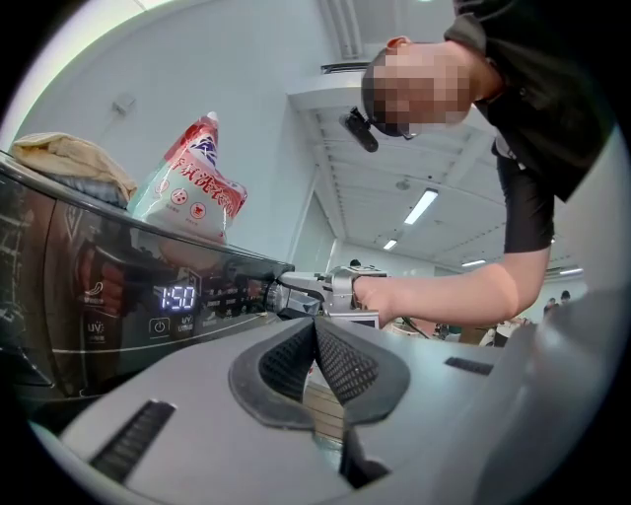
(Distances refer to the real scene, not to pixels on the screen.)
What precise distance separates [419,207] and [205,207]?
2759 mm

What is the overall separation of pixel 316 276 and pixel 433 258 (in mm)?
6431

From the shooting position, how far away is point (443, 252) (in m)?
4.288

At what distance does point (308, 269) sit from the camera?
3238 millimetres

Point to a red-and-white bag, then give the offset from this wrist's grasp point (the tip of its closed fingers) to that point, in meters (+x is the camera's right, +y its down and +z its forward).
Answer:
(191, 182), offset (-0.184, -0.148, 0.059)

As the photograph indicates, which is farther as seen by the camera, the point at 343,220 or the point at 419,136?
the point at 343,220

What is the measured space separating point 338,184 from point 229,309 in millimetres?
3049

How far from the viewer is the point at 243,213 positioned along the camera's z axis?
3.544 feet

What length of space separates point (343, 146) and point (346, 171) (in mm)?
530

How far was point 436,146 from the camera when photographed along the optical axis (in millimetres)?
1288

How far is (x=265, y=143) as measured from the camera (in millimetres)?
1073

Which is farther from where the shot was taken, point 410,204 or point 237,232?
point 410,204

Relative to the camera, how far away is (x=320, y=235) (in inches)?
142.79

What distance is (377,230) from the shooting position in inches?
173.79

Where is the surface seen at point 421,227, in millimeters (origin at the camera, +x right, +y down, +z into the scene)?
(2759, -544, 3300)

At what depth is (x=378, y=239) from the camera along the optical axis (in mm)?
4868

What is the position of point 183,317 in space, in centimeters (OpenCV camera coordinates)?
(-11.8, 6.3, 10.2)

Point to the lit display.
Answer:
(176, 296)

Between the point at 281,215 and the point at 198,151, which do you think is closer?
the point at 198,151
